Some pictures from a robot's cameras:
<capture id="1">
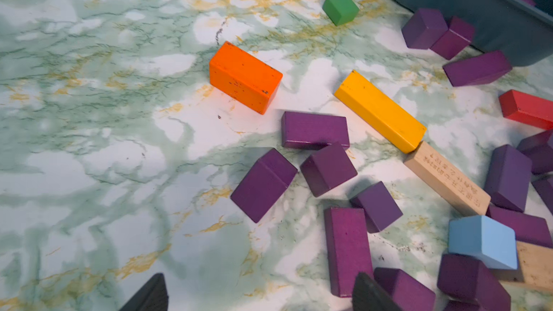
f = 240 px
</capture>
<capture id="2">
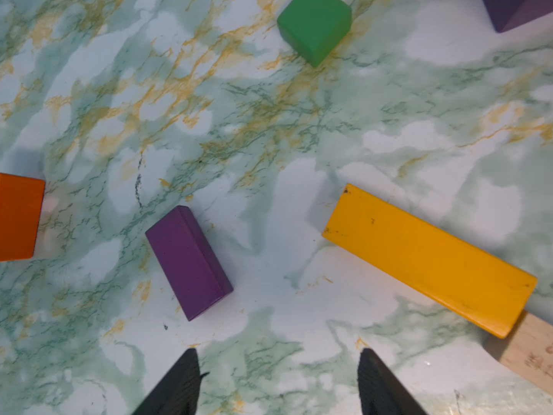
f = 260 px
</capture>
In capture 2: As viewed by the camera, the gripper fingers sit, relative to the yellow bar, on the left.
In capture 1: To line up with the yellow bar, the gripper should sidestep right.
